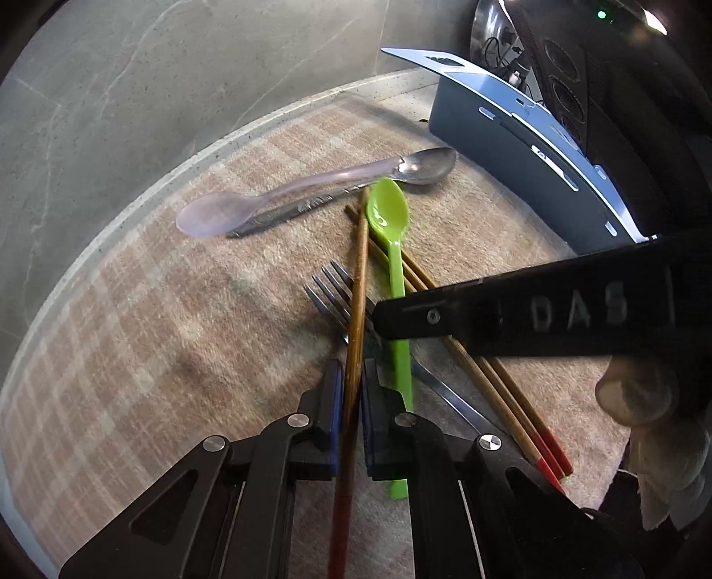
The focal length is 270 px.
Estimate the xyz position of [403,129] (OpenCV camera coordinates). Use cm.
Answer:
(4.6, -14.1, 19.8)

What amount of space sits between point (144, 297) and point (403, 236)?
0.153m

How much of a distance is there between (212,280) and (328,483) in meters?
0.113

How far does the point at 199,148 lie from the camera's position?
21.6 cm

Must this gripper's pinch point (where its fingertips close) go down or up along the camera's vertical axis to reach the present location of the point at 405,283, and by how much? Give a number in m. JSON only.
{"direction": "up", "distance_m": 0.042}

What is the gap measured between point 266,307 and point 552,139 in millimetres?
377

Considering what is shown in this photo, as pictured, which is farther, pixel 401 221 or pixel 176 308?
pixel 401 221

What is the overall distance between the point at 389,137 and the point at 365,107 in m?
0.055

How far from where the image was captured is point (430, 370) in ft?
0.414

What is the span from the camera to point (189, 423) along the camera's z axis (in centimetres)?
10.0

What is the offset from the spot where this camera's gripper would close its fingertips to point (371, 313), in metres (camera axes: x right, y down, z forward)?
(0.011, -0.026, 0.001)

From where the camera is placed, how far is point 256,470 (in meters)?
0.054

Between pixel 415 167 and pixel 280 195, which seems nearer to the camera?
pixel 280 195

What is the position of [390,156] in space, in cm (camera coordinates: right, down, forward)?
(3.0, -10.1, 17.9)

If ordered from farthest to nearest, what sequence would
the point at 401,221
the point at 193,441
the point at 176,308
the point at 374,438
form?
the point at 401,221 → the point at 176,308 → the point at 193,441 → the point at 374,438

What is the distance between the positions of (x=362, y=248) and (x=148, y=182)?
22.2 cm

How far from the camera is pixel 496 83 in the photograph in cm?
23.4

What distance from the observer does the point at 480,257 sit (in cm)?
15.8

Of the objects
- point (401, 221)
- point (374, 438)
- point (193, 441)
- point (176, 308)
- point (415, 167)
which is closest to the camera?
point (374, 438)

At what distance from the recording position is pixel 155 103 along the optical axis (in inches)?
5.51

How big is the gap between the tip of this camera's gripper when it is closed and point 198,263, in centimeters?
9.7

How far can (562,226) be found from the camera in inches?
6.98

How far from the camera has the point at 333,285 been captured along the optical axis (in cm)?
13.6

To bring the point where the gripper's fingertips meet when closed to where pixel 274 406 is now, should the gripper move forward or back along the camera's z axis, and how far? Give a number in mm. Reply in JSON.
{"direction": "back", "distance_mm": 20}

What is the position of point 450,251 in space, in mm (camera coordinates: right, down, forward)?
(61, -27, 156)

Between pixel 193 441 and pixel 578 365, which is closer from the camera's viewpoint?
pixel 193 441

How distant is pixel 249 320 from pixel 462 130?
22.4 cm
